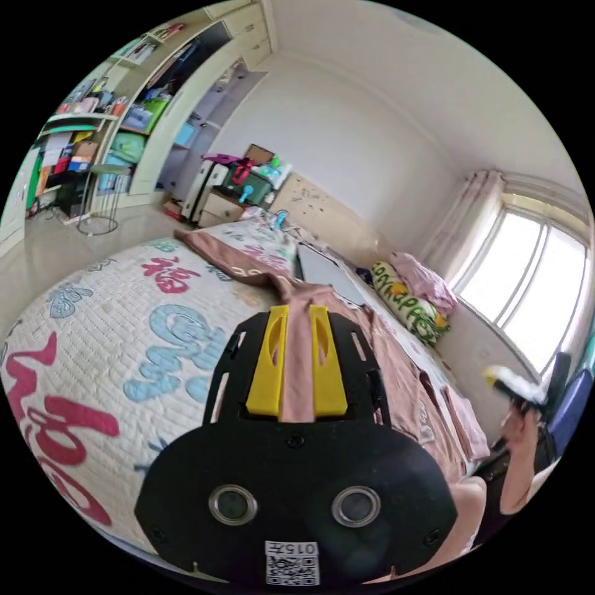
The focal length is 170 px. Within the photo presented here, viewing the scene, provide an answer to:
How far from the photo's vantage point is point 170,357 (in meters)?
0.253

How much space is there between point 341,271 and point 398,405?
1.723 meters

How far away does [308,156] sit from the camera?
2335 mm

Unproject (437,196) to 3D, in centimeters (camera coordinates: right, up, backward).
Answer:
(284.4, 219.7, -250.5)

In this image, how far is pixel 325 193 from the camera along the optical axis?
2618 millimetres

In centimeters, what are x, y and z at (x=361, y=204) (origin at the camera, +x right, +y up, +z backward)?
(109.7, 176.2, -269.9)

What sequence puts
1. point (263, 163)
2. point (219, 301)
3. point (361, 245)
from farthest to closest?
point (361, 245) > point (263, 163) > point (219, 301)

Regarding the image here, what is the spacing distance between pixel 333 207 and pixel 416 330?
90.92 inches

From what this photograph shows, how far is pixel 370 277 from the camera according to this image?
108.42 inches

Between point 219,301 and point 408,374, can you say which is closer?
point 219,301

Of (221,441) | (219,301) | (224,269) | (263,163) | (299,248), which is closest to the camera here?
(221,441)

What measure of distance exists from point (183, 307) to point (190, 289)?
0.075 metres

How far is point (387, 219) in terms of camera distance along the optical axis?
2.795 m

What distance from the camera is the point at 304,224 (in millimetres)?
2770

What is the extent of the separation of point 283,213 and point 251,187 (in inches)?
27.15

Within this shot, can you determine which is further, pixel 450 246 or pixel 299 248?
pixel 450 246

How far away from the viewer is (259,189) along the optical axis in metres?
2.186

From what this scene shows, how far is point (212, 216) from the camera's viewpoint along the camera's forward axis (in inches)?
79.67

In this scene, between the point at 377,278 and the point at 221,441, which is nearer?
the point at 221,441

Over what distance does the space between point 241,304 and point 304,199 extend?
2.761 meters

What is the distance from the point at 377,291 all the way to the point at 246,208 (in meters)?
2.168

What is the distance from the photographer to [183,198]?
2.436 metres

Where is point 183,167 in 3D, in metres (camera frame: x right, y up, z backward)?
(-2.188, 2.570, -2.247)
